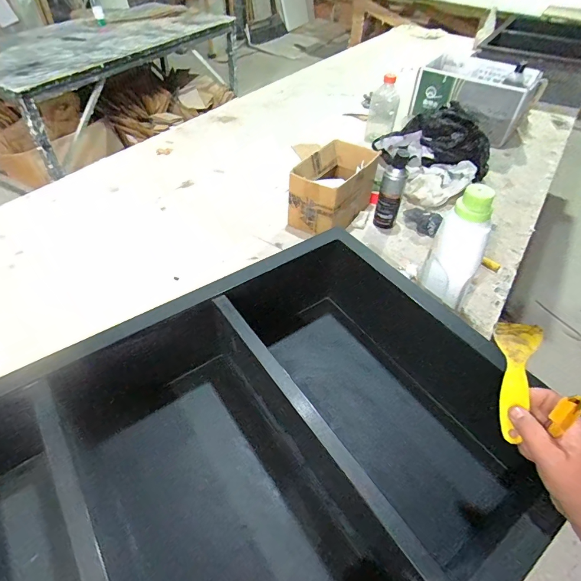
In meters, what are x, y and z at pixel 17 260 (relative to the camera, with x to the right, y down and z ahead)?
(-0.629, -0.069, 0.843)

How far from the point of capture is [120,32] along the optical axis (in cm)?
208.1

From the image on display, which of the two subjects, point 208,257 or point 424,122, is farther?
point 424,122

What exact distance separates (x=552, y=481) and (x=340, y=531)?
0.26m

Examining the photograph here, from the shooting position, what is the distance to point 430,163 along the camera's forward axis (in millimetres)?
1060

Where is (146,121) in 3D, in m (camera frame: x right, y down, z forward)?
(-0.916, -1.073, 2.320)

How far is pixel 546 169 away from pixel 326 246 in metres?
0.91

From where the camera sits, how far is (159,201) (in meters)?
1.01

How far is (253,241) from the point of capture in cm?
90.5

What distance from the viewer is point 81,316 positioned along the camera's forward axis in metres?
0.77

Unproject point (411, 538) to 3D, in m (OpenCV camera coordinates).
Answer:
(0.122, 0.250, 0.369)

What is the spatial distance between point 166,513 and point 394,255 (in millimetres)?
712

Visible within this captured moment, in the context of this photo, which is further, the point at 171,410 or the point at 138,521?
the point at 171,410

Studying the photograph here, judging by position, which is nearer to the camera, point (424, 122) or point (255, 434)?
point (255, 434)

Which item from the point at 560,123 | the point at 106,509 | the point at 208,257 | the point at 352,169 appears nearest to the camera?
the point at 106,509

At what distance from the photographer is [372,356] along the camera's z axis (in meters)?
0.69

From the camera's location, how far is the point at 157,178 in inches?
43.52

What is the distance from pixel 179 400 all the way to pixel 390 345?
38.4 cm

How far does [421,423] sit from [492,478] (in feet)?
0.40

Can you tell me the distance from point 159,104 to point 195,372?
231.3 centimetres

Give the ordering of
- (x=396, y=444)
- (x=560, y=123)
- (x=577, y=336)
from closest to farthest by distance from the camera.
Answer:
1. (x=396, y=444)
2. (x=560, y=123)
3. (x=577, y=336)

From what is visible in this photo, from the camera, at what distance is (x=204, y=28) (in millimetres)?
2195

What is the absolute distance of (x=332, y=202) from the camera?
84.4 centimetres
